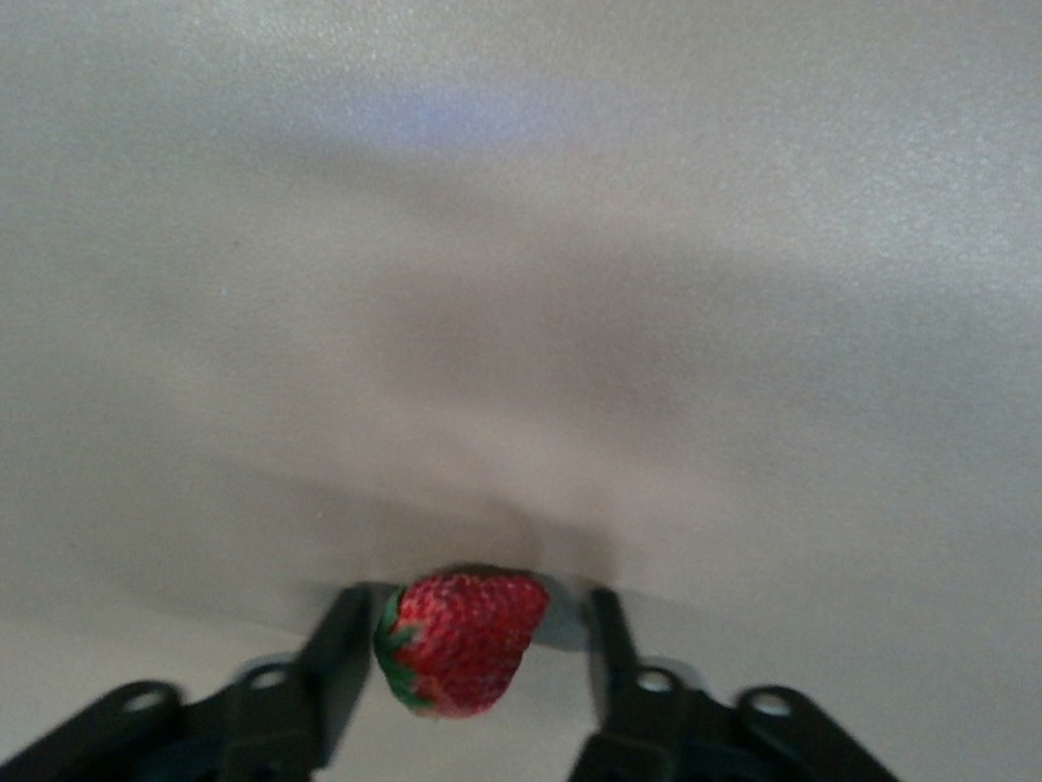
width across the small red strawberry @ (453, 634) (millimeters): 33
